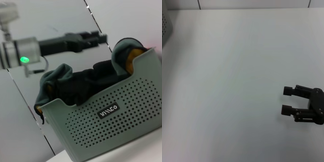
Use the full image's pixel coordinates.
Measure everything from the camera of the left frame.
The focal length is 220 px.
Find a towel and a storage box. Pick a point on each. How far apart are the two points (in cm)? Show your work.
Towel: pixel (82, 82), depth ≈ 58.2 cm
Storage box: pixel (111, 120), depth ≈ 57.7 cm
Difference across the image ≈ 12.6 cm
Depth difference = 58.2 − 57.7 = 0.5 cm
Straight-line distance = √(difference across the image² + depth difference²) = √(12.6² + 0.5²) = 12.6 cm
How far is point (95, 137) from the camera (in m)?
0.590
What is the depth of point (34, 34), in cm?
83.1
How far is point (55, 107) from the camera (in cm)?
59.2
